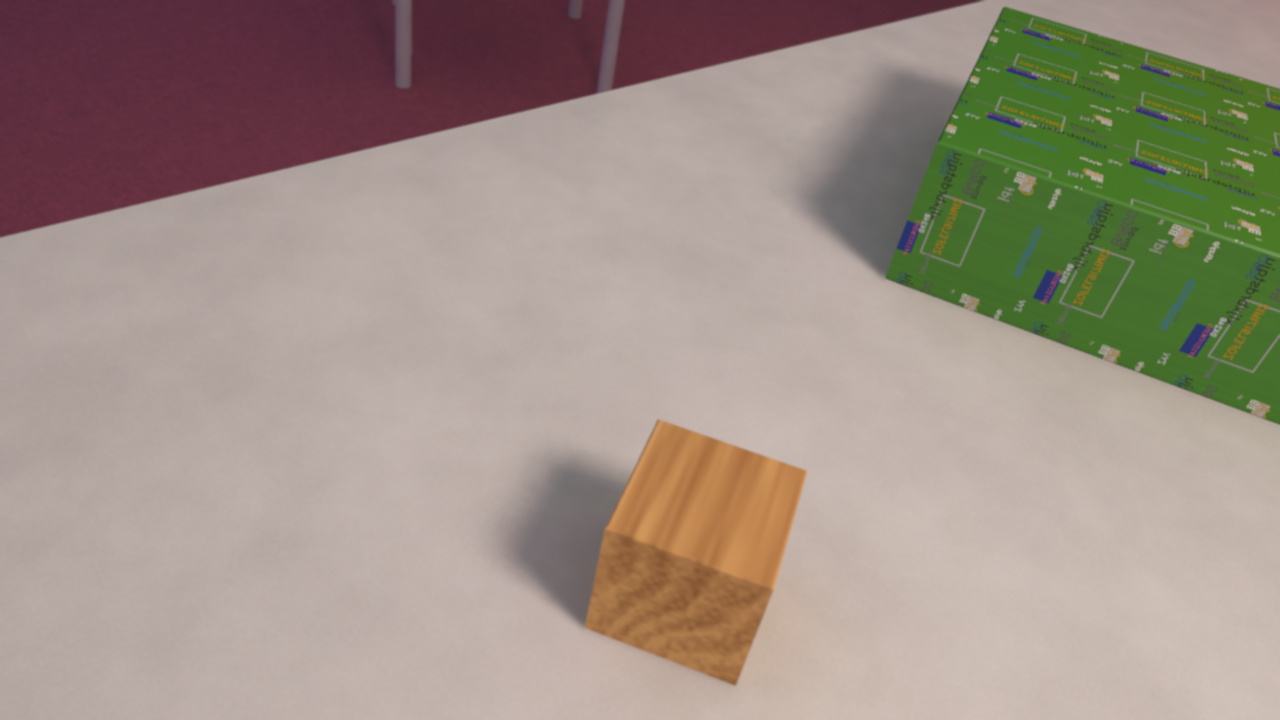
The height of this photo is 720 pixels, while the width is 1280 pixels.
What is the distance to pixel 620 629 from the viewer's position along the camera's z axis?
0.788 feet

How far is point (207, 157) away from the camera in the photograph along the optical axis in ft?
5.158

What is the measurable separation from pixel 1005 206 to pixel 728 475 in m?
0.174

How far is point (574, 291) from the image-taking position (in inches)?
13.73

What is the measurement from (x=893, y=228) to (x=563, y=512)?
0.214 metres

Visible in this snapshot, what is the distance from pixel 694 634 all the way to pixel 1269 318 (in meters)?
0.235

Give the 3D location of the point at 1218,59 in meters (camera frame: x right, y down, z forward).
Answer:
(0.371, -0.193, 0.643)

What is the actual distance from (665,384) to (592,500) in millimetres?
56

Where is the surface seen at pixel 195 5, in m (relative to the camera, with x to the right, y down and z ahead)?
(-0.876, -0.699, 1.974)

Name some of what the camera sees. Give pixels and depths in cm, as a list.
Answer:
- cube (694, 550): 21.9 cm

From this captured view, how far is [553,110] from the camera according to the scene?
0.449m

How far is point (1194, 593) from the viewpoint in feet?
0.937

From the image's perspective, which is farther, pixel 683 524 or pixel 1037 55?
pixel 1037 55

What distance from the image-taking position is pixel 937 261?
37.2 centimetres

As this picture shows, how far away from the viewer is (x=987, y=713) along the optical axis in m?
0.245

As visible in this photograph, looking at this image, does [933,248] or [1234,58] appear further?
[1234,58]

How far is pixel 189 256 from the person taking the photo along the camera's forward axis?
331 millimetres

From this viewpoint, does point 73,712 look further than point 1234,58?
No
